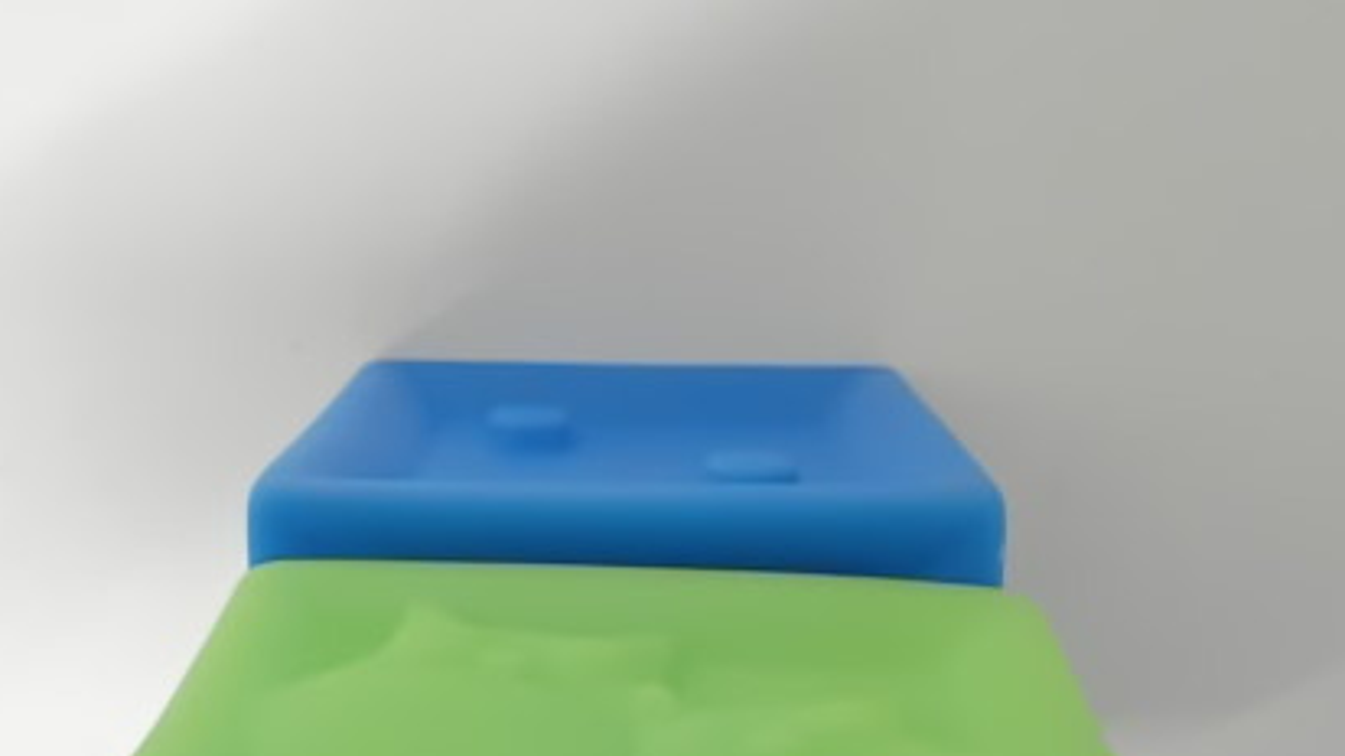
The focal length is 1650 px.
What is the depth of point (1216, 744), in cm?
17.5
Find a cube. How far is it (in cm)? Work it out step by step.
Pixel: (819, 470)
Endpoints: (282, 456), (989, 476)
Size in the image = √((989 − 282)² + (476 − 456)²) = 707 px
Actual size ≈ 5.2 cm
Distance from the camera = focal length × actual size ÷ size in the image = 1650 × 5.2 ÷ 707 = 12.1 cm
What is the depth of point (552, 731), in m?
0.09
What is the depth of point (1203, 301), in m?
0.16
